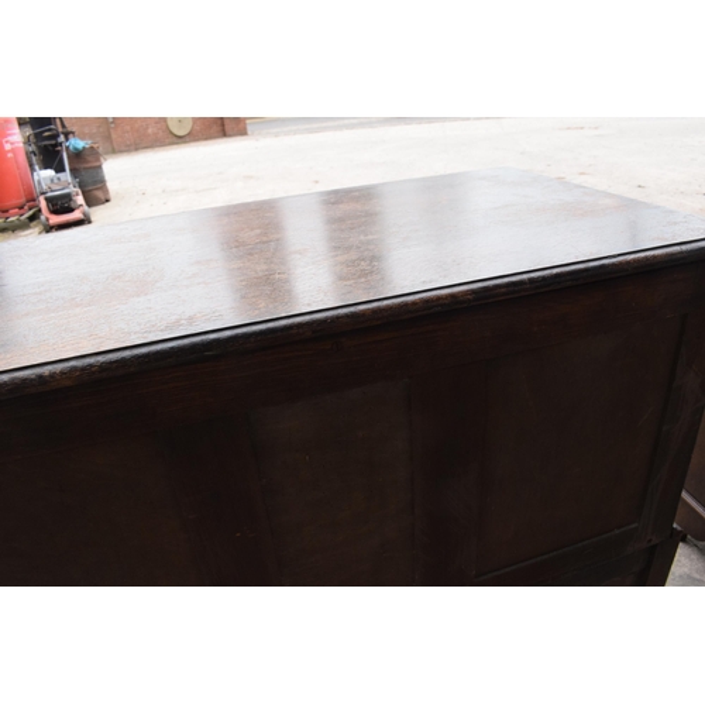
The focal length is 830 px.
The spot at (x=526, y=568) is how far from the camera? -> 4.7 feet
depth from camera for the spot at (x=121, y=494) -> 4.2 feet
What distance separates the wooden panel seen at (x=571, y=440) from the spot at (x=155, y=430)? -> 2.2 feet
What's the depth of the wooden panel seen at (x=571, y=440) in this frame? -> 4.5 feet
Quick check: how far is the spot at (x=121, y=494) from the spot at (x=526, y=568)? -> 2.2 feet
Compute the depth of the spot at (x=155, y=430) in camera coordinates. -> 4.1 feet
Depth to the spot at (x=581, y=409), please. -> 4.5 feet
